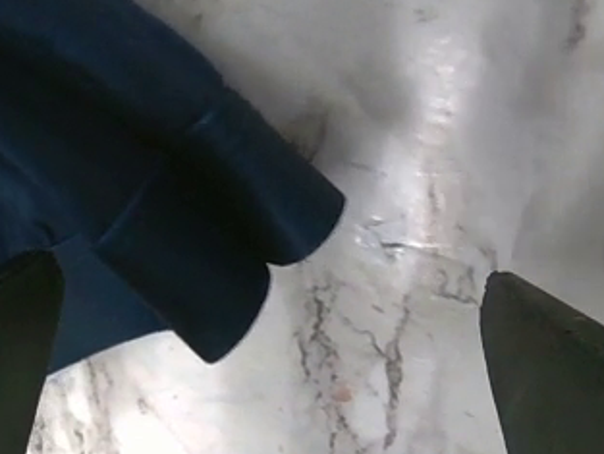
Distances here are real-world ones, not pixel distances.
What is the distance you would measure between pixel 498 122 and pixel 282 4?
5.0 centimetres

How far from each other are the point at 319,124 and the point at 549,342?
75mm

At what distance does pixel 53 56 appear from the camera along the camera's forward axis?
0.156 metres

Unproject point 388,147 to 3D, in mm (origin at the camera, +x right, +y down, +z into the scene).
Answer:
(18, -17, 161)

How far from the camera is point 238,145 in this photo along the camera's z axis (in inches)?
6.17

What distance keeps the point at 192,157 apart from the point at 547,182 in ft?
0.237

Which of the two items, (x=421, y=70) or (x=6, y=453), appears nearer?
(x=6, y=453)

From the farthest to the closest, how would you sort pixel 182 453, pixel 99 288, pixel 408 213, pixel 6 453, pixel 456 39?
pixel 182 453
pixel 99 288
pixel 408 213
pixel 456 39
pixel 6 453

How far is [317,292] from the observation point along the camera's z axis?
18.6cm

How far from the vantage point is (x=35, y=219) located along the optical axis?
20.6 cm

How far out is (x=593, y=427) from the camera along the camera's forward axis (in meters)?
0.092

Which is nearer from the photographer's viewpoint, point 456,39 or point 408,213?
point 456,39

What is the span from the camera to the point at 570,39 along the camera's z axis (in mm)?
137

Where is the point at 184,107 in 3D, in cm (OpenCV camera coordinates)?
(-2.5, -2.5, 15.6)

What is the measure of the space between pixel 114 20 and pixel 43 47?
0.016 meters

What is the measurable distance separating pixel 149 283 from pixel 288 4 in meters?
0.065

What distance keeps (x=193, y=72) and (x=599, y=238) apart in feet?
0.294

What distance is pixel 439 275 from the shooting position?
0.558 ft

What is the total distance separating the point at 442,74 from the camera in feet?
0.490

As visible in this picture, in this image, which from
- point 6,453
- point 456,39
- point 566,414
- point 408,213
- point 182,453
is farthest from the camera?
point 182,453

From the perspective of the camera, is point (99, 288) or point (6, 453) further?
point (99, 288)

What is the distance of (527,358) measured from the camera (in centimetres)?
11.9

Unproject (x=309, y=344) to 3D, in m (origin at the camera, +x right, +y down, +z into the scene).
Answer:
(0.002, 0.030, 0.194)
